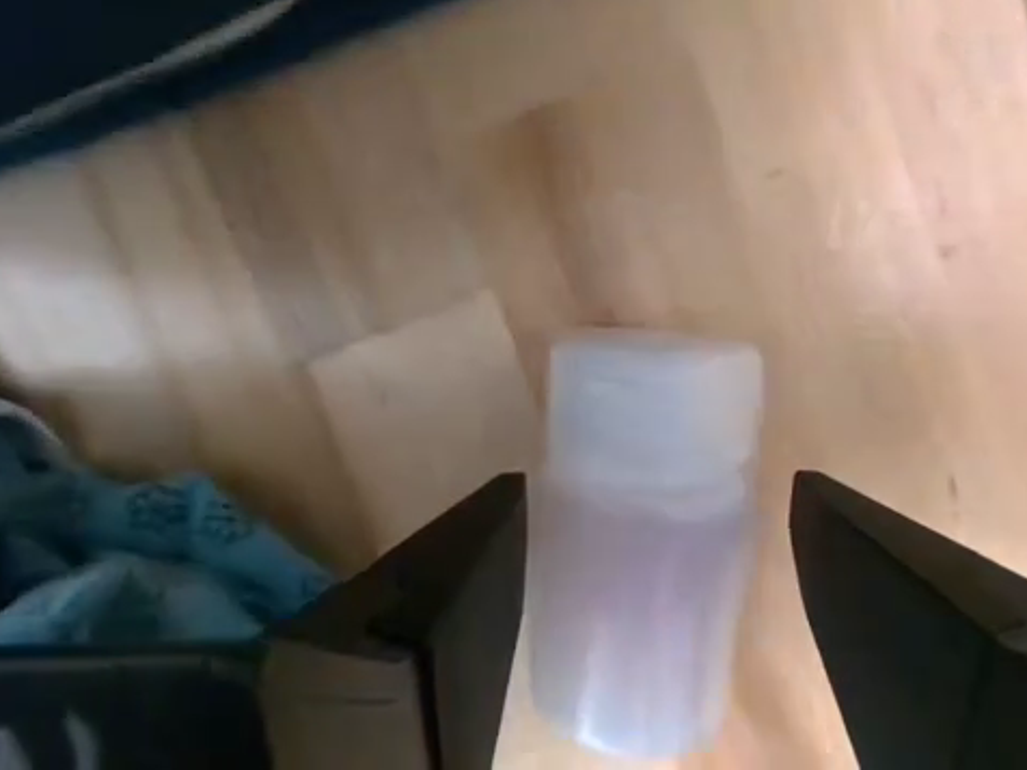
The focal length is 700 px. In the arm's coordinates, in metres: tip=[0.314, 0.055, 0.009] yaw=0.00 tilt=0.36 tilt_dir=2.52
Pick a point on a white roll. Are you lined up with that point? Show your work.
White roll: at (646, 542)
Going straight down, the gripper lands at: (661, 500)
Offset right in the picture ≈ -0.002 m
Offset up in the picture ≈ -0.008 m
Picture right, in the arm's axes = (cos(yaw), sin(yaw)) = (cos(0.00), sin(0.00)) = (1.000, 0.000)
Picture up, in the arm's axes = (-sin(yaw), cos(yaw)) = (0.000, 1.000)
Move = offset right · picture right + offset up · picture up = -0.002 · (1.000, 0.000) + (-0.008) · (0.000, 1.000) = (-0.002, -0.008) m
New position = tip + move = (0.314, 0.055) + (-0.002, -0.008) = (0.312, 0.047) m
Distance to move = √((-0.002)² + (-0.008)²) = 0.008 m
Lined up (within 0.02 m)? 0.008 < 0.02, so yes
